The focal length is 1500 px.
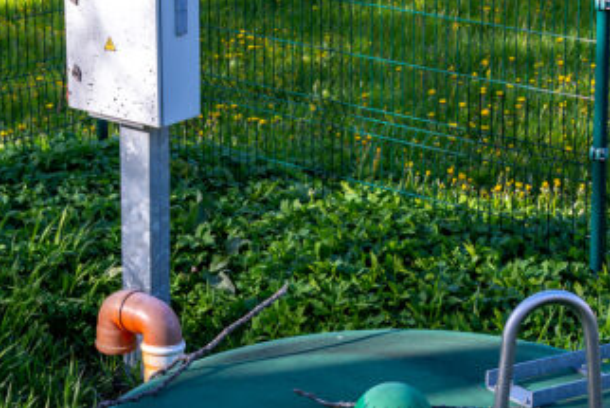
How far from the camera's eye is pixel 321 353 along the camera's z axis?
16.2ft

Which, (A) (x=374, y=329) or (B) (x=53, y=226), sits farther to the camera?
(B) (x=53, y=226)

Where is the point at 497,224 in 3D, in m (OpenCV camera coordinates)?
(0.83, 0.09, 6.50)

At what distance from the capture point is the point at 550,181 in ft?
24.2

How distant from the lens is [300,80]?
29.5 feet

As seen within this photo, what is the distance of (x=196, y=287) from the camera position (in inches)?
238

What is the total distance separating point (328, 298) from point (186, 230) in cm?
97

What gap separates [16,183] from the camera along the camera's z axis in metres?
7.02

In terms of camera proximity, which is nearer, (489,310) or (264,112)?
(489,310)

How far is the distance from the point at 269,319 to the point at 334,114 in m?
2.25

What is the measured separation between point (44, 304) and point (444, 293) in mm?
1571

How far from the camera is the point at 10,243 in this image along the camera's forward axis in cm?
626

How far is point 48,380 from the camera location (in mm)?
5407

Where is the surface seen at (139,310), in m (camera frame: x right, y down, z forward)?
(-0.56, 0.36, 5.02)

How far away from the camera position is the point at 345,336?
5.12m

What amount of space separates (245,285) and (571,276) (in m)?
1.34

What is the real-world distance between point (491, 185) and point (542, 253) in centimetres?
122

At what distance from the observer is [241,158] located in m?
7.57

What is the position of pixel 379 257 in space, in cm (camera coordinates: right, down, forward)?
(31, 22, 621)

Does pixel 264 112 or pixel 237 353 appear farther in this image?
pixel 264 112

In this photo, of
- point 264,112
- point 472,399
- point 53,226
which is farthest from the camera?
point 264,112

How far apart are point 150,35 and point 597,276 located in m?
2.19

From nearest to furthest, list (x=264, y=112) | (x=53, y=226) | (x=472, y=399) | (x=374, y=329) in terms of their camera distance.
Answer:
(x=472, y=399), (x=374, y=329), (x=53, y=226), (x=264, y=112)
